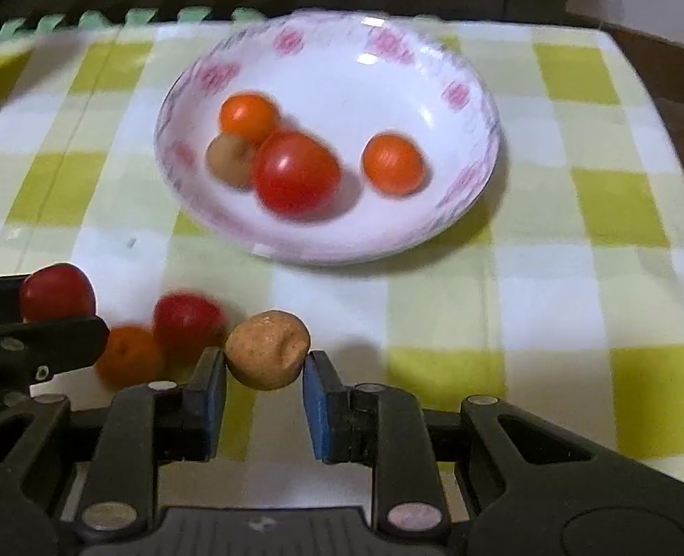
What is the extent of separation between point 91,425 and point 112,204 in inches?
8.59

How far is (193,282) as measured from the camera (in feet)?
0.82

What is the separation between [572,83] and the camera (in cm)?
31.5

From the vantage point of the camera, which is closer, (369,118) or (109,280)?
(109,280)

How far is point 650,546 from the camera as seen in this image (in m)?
0.05

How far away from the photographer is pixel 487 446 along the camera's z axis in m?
0.08

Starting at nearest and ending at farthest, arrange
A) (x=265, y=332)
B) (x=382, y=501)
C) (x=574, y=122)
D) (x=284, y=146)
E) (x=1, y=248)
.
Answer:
(x=382, y=501) < (x=265, y=332) < (x=284, y=146) < (x=1, y=248) < (x=574, y=122)

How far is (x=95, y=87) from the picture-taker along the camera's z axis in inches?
12.54

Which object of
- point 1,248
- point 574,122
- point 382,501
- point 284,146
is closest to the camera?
point 382,501

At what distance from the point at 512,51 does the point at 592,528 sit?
34.3 centimetres

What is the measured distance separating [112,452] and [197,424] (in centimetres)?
2.6

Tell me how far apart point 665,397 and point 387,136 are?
0.19 meters

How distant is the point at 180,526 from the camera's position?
0.06 meters

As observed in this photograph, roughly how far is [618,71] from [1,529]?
0.41 meters

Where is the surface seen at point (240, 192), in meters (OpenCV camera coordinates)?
(-0.052, -0.044, 0.264)

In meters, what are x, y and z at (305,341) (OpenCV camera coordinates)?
(-0.010, 0.018, 0.145)

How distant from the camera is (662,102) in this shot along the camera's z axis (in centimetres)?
77.3

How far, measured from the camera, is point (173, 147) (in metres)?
0.26

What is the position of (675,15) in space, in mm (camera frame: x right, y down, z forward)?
(580, -411, 654)

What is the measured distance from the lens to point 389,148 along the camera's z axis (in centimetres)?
25.0

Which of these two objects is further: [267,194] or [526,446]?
[267,194]

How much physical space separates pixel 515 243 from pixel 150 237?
0.627 feet
